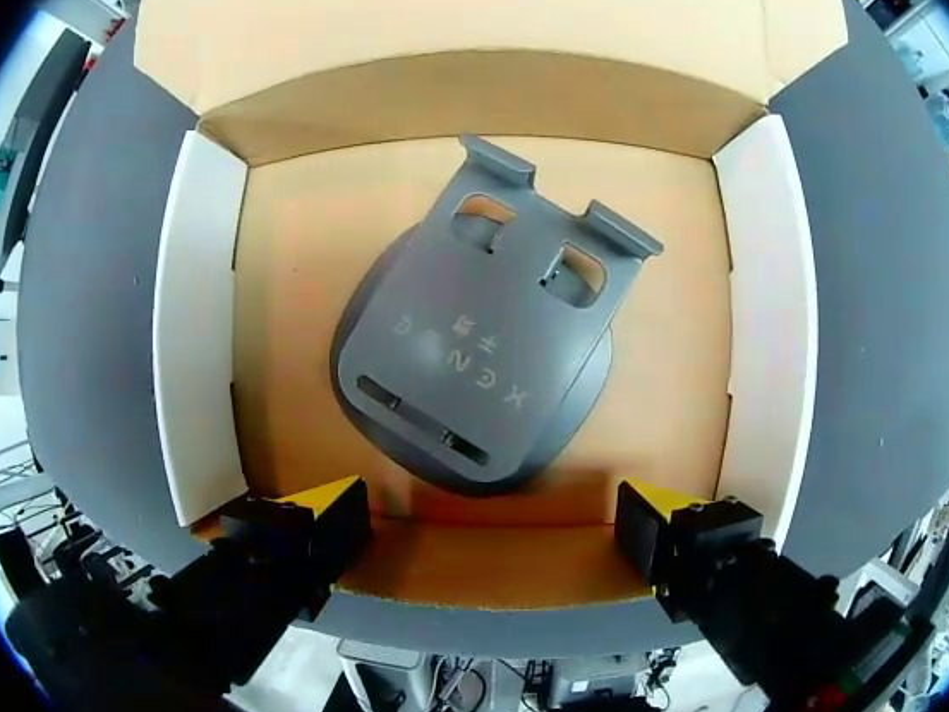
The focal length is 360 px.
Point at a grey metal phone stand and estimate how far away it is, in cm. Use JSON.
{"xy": [476, 356], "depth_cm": 9.1}
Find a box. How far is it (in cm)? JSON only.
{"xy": [196, 331], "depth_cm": 9.5}
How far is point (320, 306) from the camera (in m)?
0.111
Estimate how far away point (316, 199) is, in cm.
10.9
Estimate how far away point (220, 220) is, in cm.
9.9
